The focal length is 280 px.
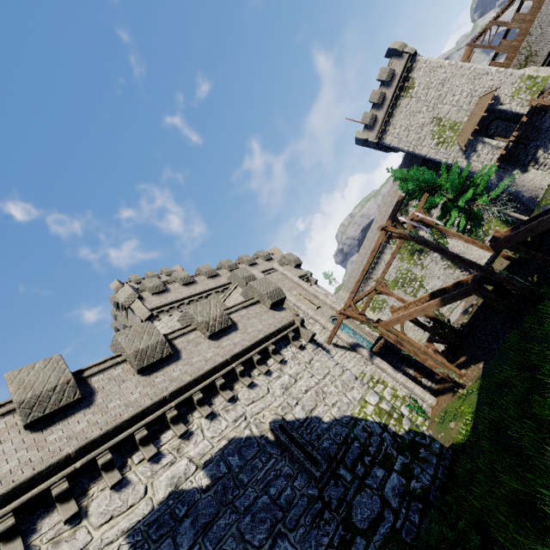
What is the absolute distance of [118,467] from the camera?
301 inches

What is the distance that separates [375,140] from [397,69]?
809 centimetres

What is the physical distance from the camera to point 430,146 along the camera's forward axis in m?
34.3

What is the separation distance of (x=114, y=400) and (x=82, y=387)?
3.67 ft

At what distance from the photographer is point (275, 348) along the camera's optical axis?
41.4ft

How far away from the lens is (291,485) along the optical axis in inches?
332

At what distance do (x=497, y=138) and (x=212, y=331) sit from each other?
37.8 metres

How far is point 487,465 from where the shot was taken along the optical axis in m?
8.02

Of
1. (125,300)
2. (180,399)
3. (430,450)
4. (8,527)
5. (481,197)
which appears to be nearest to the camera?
(8,527)

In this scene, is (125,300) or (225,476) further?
(125,300)

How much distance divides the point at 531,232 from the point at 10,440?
20757 millimetres

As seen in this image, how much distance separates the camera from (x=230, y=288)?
2383cm

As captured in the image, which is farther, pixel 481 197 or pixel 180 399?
pixel 481 197

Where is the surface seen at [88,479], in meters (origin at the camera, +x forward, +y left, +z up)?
(7.29, 4.95, -5.41)

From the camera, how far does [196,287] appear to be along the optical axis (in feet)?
88.7

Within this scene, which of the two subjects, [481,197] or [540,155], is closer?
[481,197]

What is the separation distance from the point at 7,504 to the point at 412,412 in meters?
18.7

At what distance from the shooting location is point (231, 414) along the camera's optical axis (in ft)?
32.1

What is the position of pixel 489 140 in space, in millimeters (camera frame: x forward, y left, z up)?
(30578, -23841, 14955)

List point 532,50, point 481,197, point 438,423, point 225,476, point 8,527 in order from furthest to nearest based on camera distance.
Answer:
1. point 532,50
2. point 481,197
3. point 438,423
4. point 225,476
5. point 8,527

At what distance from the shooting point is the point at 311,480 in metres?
8.67

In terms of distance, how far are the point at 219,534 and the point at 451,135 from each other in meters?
41.3

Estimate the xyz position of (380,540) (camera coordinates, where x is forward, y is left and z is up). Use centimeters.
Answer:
(785, -301, -757)
